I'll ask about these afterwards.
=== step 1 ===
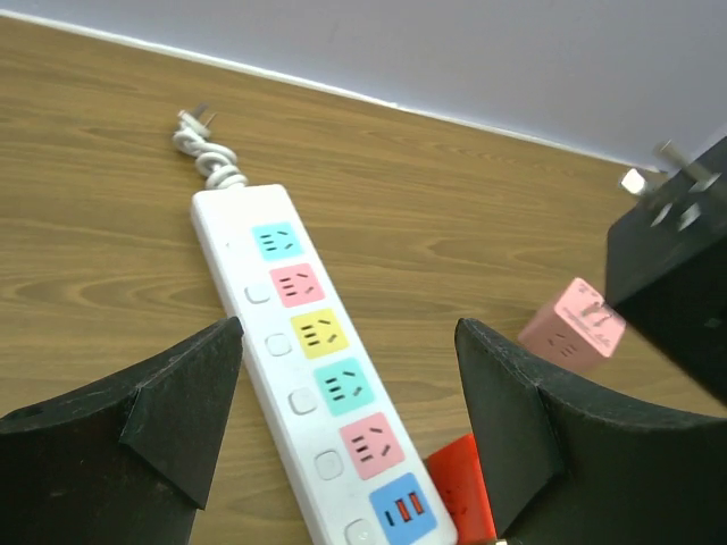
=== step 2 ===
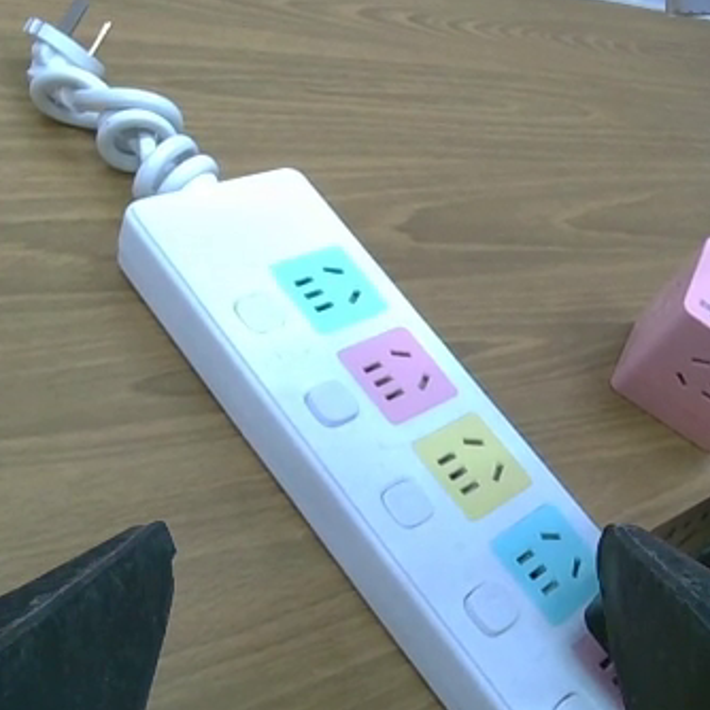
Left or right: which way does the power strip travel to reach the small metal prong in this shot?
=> left
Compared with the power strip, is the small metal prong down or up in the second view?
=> up
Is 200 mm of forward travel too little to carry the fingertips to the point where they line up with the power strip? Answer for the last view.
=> no
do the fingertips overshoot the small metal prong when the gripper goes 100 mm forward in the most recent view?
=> no
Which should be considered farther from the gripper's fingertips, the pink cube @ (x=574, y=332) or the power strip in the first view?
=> the pink cube
